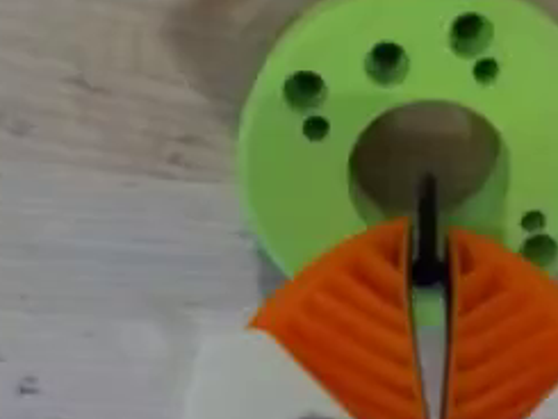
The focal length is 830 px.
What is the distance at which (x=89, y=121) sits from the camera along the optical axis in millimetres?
215

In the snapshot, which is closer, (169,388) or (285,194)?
(285,194)

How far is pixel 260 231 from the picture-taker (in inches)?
8.03

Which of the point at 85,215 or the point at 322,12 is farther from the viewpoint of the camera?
the point at 85,215

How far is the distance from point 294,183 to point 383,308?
0.042m

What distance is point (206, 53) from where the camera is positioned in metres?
0.204

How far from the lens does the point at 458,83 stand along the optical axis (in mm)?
180

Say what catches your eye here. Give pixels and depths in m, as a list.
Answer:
- lime-green disc [427, 130]: 0.206 m

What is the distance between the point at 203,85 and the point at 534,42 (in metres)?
0.080

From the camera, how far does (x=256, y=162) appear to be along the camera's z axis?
196 millimetres

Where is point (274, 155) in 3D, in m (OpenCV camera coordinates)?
(-0.001, -0.012, 0.195)

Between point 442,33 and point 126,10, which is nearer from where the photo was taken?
point 442,33

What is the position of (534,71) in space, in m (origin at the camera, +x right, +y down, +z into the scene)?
(0.056, -0.031, 0.178)

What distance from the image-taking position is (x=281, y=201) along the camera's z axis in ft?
0.655

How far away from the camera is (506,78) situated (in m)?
0.179

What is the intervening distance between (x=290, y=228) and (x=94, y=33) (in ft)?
0.211

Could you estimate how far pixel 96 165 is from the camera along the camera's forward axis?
0.220 metres

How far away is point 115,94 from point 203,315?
66mm
